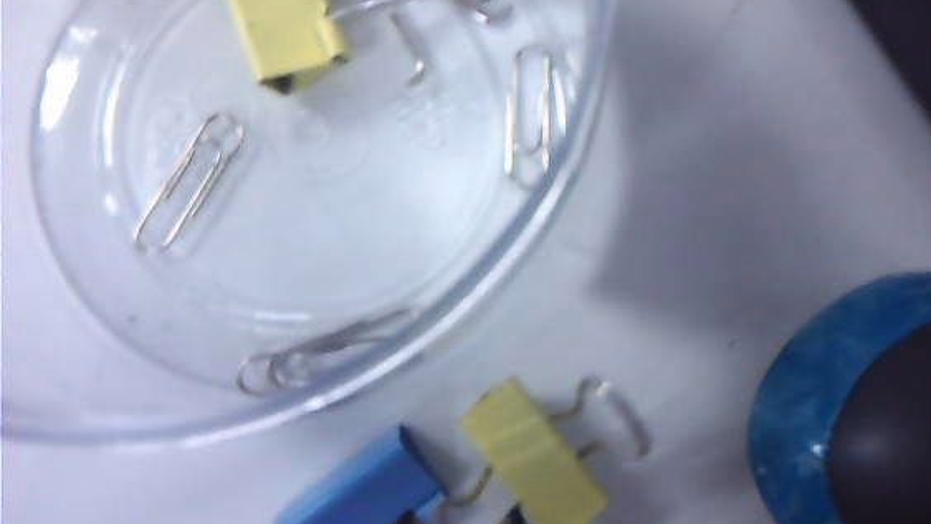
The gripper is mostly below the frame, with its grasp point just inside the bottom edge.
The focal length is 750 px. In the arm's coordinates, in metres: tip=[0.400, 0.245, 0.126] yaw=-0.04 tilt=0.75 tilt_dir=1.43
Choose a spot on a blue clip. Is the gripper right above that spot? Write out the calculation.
Blue clip: pixel (356, 511)
Spot straight below the gripper: (468, 480)
Offset right in the image ≈ -0.018 m
Offset up in the image ≈ -0.004 m
Image right, in the arm's axes = (cos(yaw), sin(yaw)) = (cos(-0.04), sin(-0.04)) = (0.999, -0.040)
Image up, in the arm's axes = (-sin(yaw), cos(yaw)) = (0.040, 0.999)
Move = offset right · image right + offset up · image up = -0.018 · (0.999, -0.040) + (-0.004) · (0.040, 0.999) = (-0.018, -0.003) m
Target = tip + move = (0.400, 0.245) + (-0.018, -0.003) = (0.382, 0.242) m
Distance to move = √((-0.018)² + (-0.003)²) = 0.018 m
Lined up (within 0.02 m)? 0.018 < 0.02, so yes
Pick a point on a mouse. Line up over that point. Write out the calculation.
Mouse: pixel (918, 447)
Spot straight below the gripper: (468, 480)
Offset right in the image ≈ 0.063 m
Offset up in the image ≈ 0.010 m
Image right, in the arm's axes = (cos(yaw), sin(yaw)) = (cos(-0.04), sin(-0.04)) = (0.999, -0.040)
Image up, in the arm's axes = (-sin(yaw), cos(yaw)) = (0.040, 0.999)
Move = offset right · image right + offset up · image up = 0.063 · (0.999, -0.040) + 0.010 · (0.040, 0.999) = (0.063, 0.007) m
Target = tip + move = (0.400, 0.245) + (0.063, 0.007) = (0.463, 0.252) m
Distance to move = √(0.063² + 0.007²) = 0.063 m
Lined up before moving (within 0.02 m)? 0.063 ≥ 0.02, so no
